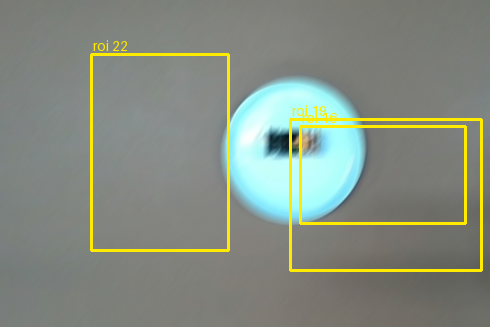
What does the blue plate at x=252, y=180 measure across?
about 7.3 inches
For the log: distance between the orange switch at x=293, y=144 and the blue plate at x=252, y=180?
about 3.1 inches
